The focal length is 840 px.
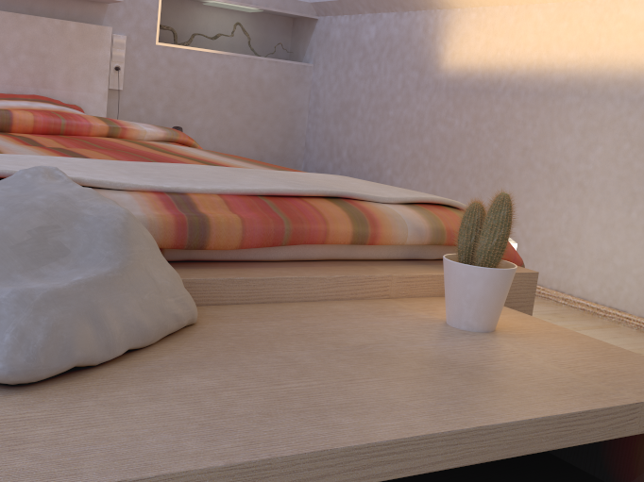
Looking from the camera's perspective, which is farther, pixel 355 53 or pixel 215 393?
pixel 355 53

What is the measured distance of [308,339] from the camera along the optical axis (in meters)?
1.44

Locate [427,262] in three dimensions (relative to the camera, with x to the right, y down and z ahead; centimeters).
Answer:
(25, 5, 203)

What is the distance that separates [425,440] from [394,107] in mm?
3536

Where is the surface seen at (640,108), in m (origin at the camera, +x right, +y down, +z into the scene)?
(1.21, -0.50, 3.21)

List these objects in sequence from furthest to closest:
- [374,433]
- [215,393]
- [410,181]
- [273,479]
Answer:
[410,181] → [215,393] → [374,433] → [273,479]

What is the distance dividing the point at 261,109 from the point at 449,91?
132 centimetres

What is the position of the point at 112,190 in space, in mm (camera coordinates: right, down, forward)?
(-423, -103, 1681)

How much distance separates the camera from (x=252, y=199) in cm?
182

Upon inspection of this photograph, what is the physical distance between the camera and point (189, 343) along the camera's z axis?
1332 mm

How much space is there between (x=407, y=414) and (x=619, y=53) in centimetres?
259

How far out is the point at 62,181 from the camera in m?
1.49

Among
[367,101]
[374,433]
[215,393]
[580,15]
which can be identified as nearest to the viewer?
[374,433]

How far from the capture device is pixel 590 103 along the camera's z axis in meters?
3.40

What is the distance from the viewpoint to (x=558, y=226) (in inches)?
139

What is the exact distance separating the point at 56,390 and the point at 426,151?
3352 mm

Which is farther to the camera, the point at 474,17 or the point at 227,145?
the point at 227,145

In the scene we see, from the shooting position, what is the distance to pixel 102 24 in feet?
14.4

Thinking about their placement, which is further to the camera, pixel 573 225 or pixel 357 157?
pixel 357 157

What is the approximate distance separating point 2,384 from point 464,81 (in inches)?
129

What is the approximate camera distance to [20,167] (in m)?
1.68

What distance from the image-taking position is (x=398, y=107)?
4426 millimetres

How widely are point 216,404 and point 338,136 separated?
12.8 ft
